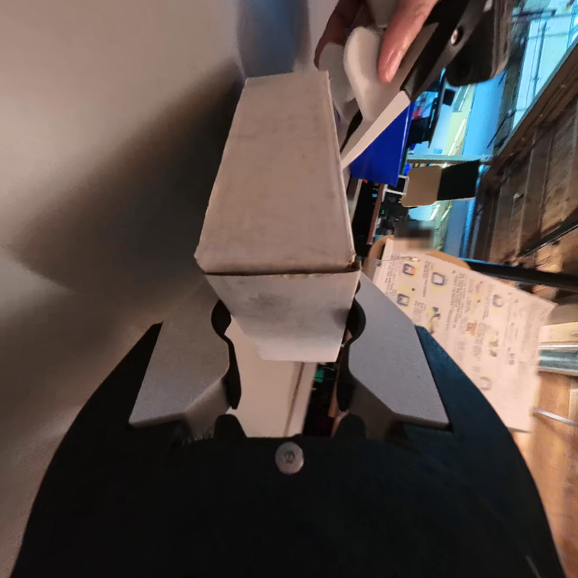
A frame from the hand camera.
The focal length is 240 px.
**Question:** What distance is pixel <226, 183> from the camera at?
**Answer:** 0.095 meters

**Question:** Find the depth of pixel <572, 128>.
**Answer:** 4.216 meters

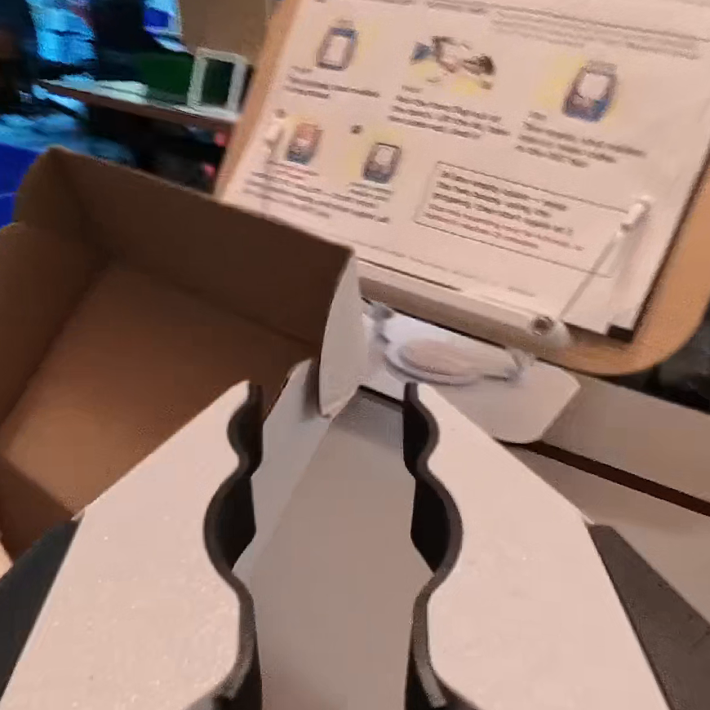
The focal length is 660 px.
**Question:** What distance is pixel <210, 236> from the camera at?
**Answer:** 0.239 meters

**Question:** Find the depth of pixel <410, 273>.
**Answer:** 0.439 meters

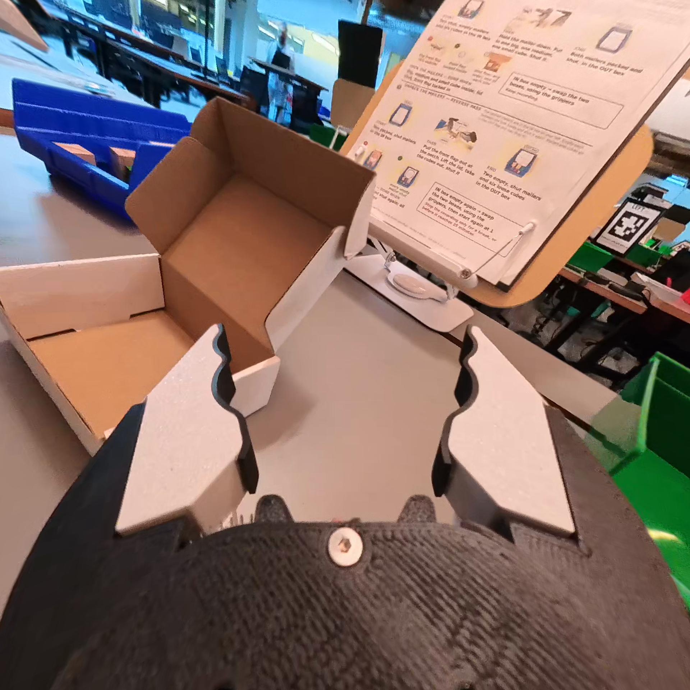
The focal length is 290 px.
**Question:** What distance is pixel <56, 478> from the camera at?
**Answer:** 0.155 meters

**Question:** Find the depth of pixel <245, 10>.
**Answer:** 4.973 meters

